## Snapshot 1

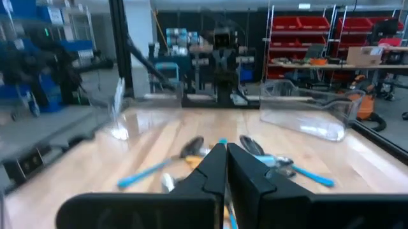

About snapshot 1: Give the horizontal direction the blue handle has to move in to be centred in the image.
right

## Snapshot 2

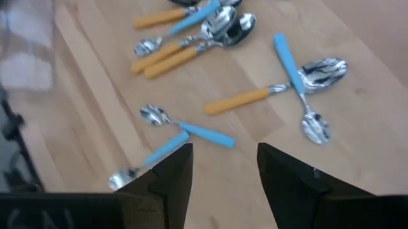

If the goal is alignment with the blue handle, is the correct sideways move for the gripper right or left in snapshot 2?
right

